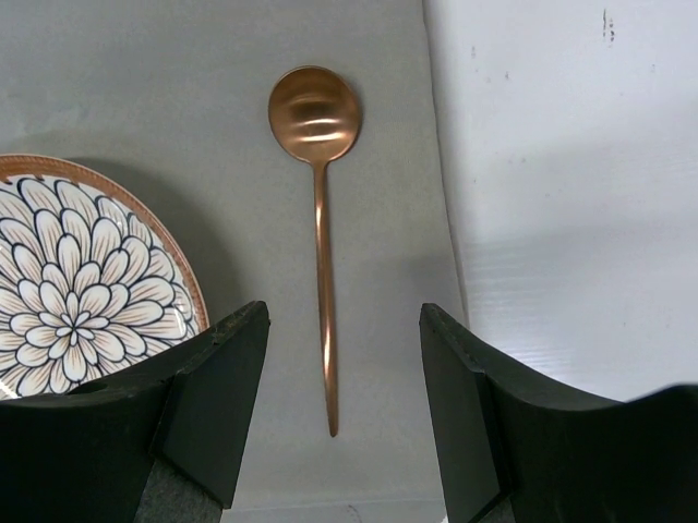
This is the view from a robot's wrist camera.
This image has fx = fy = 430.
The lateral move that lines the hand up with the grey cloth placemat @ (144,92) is 12.1 cm left.
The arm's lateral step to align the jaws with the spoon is 1.8 cm left.
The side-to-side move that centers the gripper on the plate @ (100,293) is 15.2 cm left.
